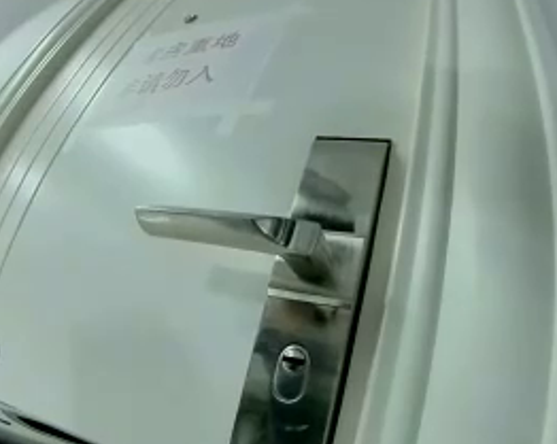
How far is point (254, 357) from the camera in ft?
0.685

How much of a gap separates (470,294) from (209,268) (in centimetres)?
20.3

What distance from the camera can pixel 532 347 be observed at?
0.399 feet

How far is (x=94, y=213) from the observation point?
1.220 ft

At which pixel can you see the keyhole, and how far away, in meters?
(290, 377), 0.192 meters

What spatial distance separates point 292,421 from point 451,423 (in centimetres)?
10.0

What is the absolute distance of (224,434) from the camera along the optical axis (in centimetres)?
19.6

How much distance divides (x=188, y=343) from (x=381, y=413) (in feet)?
0.530

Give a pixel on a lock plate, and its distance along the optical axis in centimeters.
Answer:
(305, 306), 21.3 centimeters

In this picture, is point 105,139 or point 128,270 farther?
point 105,139

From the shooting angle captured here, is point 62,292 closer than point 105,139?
Yes

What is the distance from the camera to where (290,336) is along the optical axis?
8.12 inches

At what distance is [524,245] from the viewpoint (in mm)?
151

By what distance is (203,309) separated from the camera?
254mm

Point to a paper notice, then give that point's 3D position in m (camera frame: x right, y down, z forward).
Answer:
(177, 62), at (-0.155, -0.245, 0.489)

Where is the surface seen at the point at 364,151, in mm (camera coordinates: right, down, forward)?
(73, -63, 277)

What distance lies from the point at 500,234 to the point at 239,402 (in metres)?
0.207

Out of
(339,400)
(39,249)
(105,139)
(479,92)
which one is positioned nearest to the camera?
(339,400)

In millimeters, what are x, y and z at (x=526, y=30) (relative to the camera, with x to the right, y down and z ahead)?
(217, -194, 238)

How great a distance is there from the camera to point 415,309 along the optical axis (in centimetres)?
16.8
